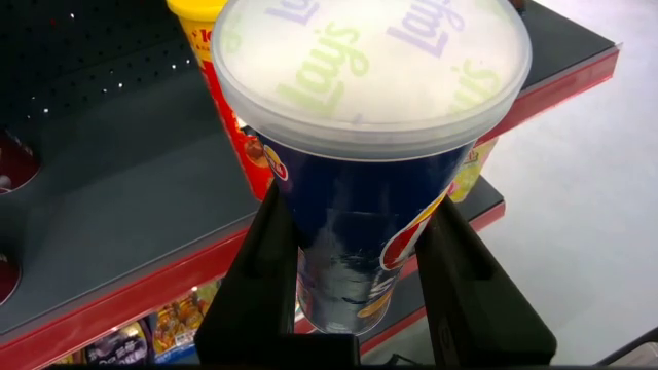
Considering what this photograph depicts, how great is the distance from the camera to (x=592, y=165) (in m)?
1.486

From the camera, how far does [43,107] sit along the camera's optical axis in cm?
44.0

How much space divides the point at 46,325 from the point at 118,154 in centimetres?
19.9

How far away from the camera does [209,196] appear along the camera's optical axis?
0.355m

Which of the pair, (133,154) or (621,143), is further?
(621,143)

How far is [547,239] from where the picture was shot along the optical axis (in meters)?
1.313

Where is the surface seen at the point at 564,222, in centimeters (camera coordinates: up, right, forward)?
(-12.8, 95.9, 135.0)

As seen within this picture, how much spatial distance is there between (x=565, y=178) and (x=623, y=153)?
0.331m

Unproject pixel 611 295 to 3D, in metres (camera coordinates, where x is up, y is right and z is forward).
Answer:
(-0.378, 1.017, 1.198)

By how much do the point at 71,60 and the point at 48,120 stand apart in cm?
9.6

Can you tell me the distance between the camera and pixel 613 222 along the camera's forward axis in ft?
4.407

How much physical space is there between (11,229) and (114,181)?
0.355 ft

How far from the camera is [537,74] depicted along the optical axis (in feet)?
1.418

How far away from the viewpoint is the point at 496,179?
1.469m

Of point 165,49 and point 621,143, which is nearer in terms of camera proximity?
point 165,49

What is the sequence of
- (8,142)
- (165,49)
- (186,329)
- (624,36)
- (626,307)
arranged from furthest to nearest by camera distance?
(624,36), (626,307), (186,329), (165,49), (8,142)

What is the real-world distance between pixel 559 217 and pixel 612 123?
0.656 meters

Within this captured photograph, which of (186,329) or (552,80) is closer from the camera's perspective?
(552,80)

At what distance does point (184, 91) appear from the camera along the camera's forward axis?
468 millimetres

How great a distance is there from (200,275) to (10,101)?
1.166 ft

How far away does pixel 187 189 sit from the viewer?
362 mm

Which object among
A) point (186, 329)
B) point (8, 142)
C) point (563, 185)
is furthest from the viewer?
point (563, 185)

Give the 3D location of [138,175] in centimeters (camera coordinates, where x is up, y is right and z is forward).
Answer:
(1.8, -22.1, 38.0)
